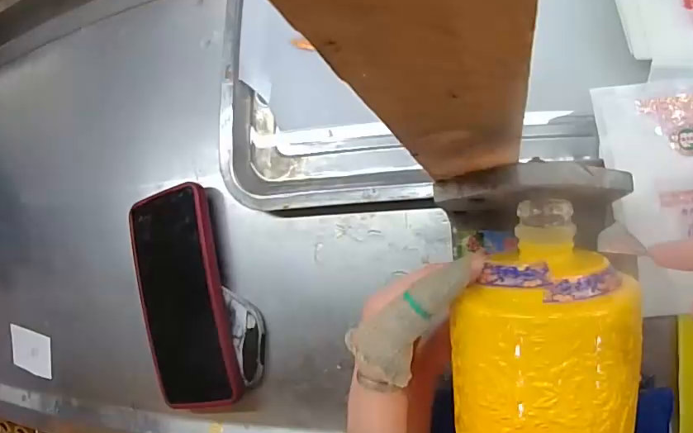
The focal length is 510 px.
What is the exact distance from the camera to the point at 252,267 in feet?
1.246

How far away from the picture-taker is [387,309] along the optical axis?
0.211 m

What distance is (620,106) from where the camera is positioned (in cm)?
28.8

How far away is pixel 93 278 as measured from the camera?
0.437 metres

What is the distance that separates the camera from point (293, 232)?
1.206ft

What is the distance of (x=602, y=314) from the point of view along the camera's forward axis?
17.7cm

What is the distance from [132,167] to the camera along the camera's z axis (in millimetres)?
429

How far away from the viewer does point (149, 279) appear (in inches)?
15.37

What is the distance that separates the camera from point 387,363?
0.664 ft
